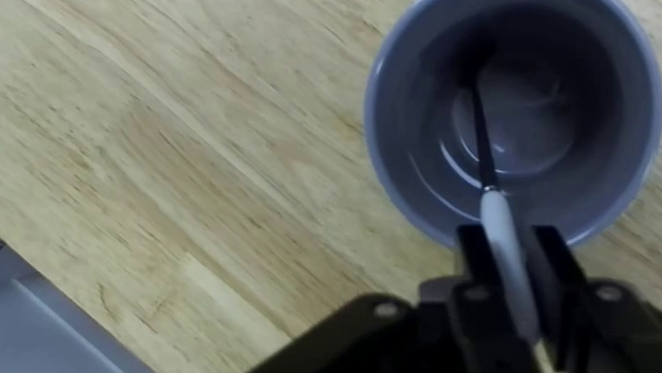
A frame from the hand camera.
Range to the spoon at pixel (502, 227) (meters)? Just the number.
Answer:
0.169
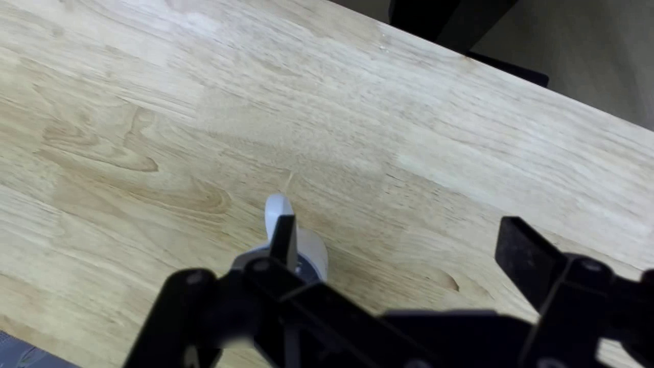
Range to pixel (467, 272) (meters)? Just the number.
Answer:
0.419
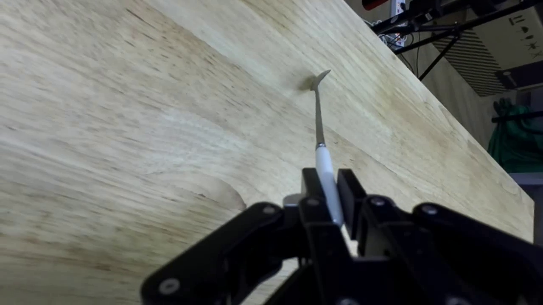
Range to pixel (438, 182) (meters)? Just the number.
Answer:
0.416
